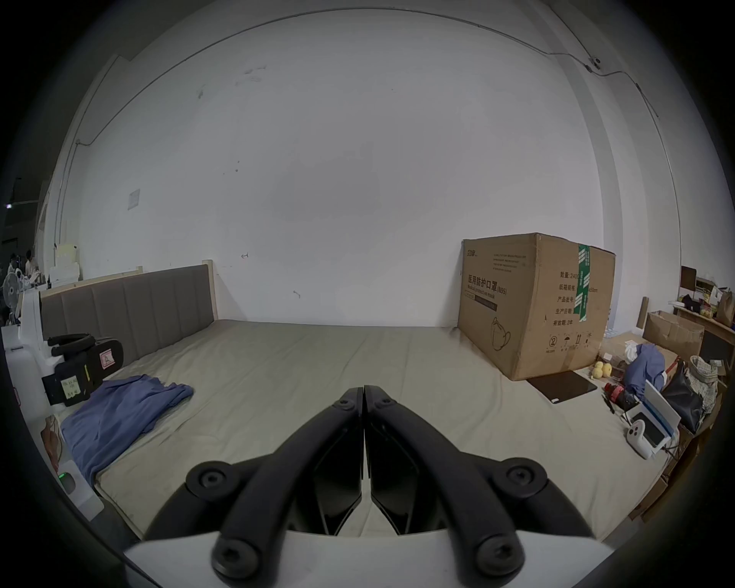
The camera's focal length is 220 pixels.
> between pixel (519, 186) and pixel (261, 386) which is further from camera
pixel (519, 186)
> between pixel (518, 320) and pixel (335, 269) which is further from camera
pixel (335, 269)
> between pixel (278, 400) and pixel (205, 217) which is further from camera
pixel (205, 217)
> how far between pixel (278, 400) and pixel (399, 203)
103.6 cm
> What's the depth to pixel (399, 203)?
107.7 cm
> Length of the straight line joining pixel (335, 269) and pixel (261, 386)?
73.0 cm
